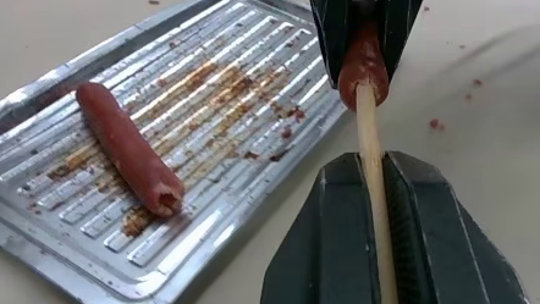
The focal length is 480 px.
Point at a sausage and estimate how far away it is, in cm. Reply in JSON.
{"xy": [155, 183], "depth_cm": 19.4}
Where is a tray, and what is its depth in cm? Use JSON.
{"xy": [220, 79], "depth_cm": 26.6}
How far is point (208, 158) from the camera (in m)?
0.22
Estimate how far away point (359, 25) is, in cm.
13.6
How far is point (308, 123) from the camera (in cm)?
24.2
